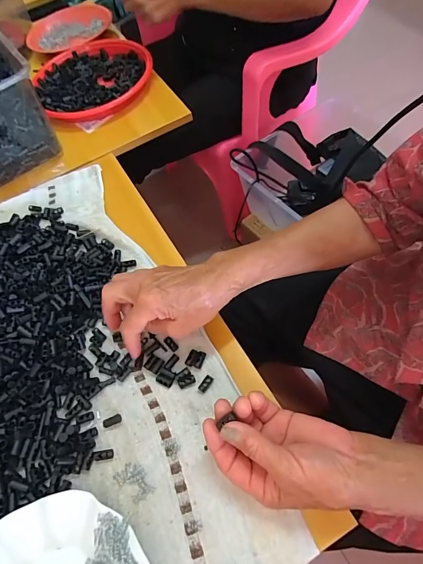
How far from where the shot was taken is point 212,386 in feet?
1.23

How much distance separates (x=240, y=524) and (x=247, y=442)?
0.293 feet

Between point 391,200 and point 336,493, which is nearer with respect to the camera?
point 336,493

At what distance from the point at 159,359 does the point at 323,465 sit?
0.20m

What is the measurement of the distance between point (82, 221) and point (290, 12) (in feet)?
1.68

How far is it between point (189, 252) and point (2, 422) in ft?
2.87

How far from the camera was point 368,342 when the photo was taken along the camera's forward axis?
1.462 ft

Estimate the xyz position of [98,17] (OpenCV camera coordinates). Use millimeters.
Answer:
(-262, -615, 808)

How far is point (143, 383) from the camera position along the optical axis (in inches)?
15.26

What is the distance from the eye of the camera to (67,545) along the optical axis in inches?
12.57

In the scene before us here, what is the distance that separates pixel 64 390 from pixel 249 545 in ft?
0.79

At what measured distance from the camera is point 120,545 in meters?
0.30

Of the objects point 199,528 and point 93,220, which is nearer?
point 199,528

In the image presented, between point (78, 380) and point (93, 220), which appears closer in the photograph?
point (78, 380)

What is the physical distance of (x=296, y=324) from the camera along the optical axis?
0.54 meters

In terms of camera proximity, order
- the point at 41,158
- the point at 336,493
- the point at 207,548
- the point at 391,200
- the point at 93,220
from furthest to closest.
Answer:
the point at 41,158 → the point at 93,220 → the point at 391,200 → the point at 207,548 → the point at 336,493

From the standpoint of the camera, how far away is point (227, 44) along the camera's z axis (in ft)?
2.45

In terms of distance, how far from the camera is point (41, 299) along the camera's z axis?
1.391 ft

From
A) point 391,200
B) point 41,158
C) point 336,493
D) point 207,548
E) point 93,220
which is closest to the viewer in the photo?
point 336,493

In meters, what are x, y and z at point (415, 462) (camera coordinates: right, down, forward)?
(0.171, 0.151, 0.292)

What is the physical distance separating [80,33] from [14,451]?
0.89 meters

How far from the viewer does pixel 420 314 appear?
0.37 m

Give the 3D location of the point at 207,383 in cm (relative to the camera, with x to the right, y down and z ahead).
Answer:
(-0.4, 10.9, 37.6)
